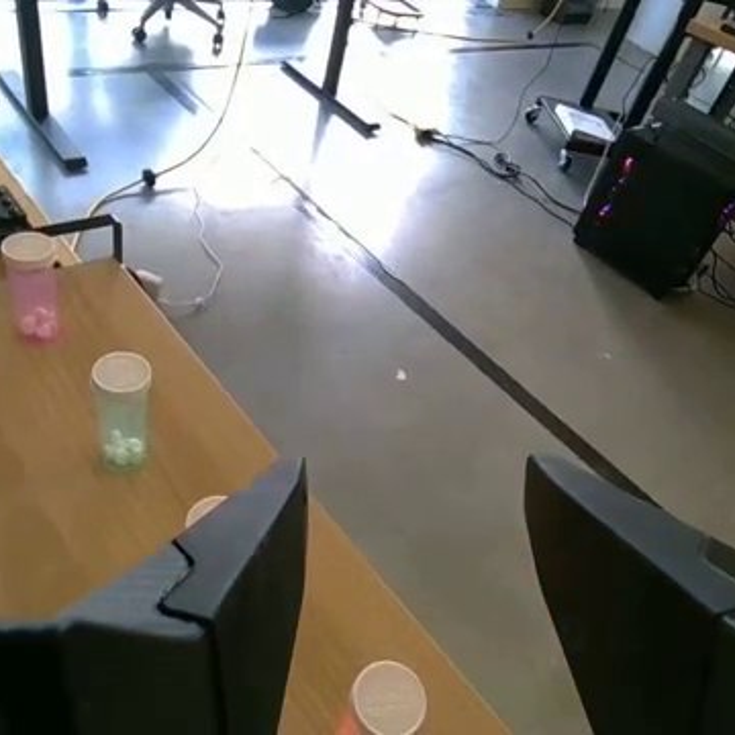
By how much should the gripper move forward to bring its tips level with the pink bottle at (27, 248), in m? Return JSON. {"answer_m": 0.257}
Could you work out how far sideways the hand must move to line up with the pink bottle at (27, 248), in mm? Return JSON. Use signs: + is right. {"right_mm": -193}
